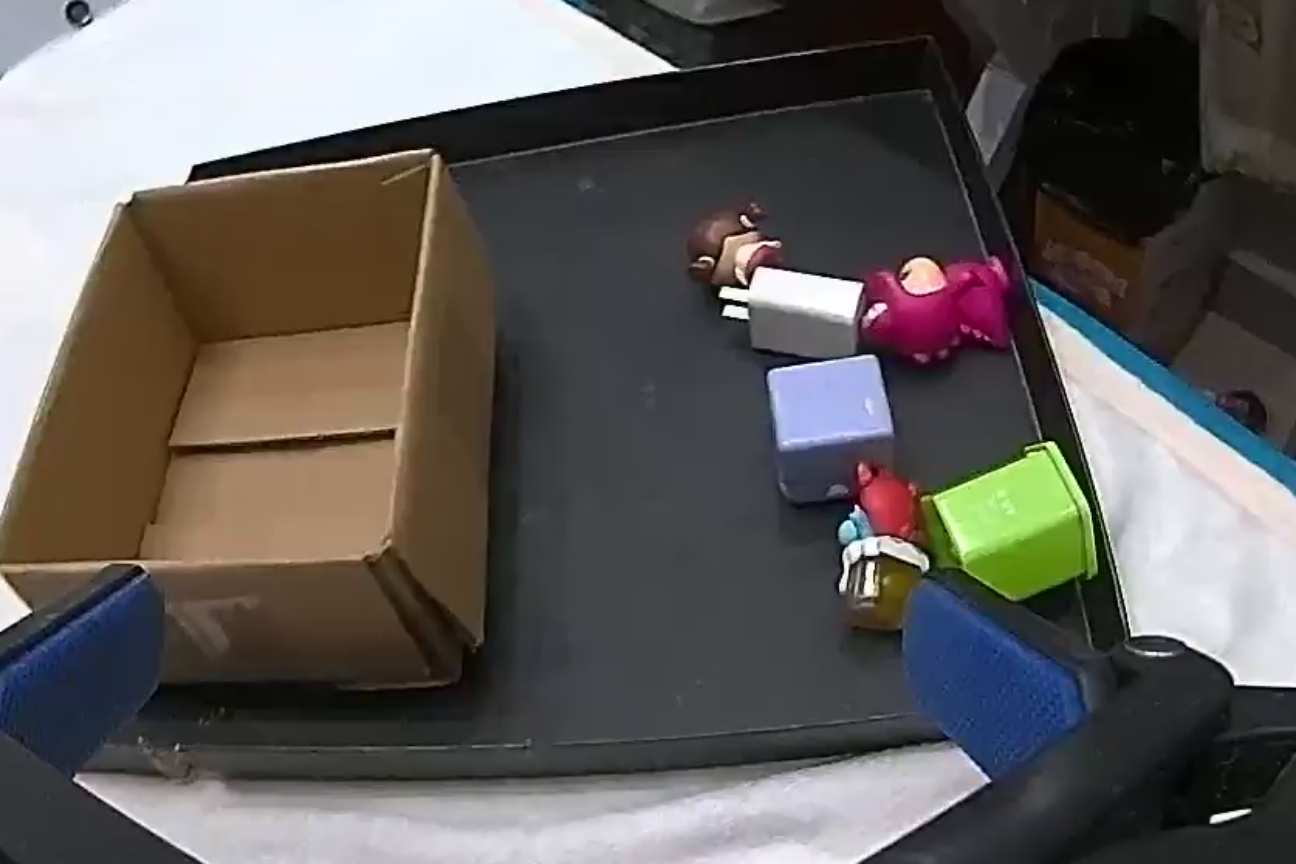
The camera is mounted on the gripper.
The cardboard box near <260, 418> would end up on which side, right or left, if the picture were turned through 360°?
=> Left
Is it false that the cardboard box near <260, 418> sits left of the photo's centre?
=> No
